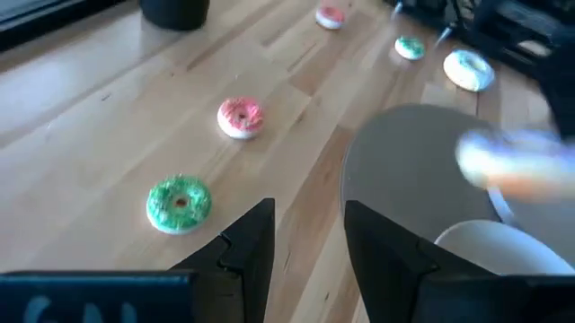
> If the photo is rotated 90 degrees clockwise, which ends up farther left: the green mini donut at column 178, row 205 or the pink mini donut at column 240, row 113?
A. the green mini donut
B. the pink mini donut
A. the green mini donut
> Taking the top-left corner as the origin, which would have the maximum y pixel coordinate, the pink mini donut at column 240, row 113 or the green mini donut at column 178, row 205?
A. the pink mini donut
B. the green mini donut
B. the green mini donut
